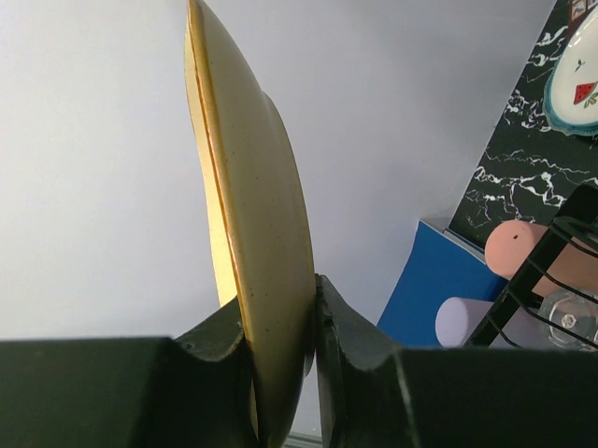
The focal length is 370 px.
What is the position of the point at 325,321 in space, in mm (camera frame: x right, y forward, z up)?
(6, 93, -24)

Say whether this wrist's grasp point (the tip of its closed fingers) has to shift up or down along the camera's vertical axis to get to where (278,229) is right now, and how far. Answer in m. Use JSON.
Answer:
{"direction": "up", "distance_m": 0.019}

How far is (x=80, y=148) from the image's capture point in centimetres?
65.1

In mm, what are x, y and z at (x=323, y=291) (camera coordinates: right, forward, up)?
(7, 115, -20)

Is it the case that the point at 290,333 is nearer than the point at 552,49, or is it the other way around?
the point at 290,333

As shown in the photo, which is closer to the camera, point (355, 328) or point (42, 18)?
point (355, 328)

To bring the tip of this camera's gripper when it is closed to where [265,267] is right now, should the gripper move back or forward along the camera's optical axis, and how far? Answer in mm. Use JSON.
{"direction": "back", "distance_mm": 53}

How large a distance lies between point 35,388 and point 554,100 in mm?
687

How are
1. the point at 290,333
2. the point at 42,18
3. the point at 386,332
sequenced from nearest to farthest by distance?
the point at 386,332 < the point at 290,333 < the point at 42,18

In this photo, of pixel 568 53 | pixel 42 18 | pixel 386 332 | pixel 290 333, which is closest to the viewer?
pixel 386 332

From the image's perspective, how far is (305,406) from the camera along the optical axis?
877 mm

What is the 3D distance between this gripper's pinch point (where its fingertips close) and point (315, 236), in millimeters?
598

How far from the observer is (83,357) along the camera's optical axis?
0.107 ft

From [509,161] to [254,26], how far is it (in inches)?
19.95

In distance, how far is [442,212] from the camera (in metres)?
0.76

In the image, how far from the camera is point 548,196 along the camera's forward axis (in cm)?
53.7

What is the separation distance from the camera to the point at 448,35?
0.65 meters

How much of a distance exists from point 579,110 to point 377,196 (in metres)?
0.34

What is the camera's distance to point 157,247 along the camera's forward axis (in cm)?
72.0

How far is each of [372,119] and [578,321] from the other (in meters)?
0.48

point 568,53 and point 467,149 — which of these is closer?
point 568,53

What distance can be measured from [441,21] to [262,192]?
70.6 cm

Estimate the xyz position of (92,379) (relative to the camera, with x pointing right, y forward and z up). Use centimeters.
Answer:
(-1.8, 3.1, -1.3)

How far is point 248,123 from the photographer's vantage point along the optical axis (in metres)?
0.10

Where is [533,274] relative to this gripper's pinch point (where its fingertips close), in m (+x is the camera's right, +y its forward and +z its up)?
(0.148, 0.077, -0.010)

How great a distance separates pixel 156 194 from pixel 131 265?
0.16m

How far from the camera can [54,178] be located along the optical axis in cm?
66.2
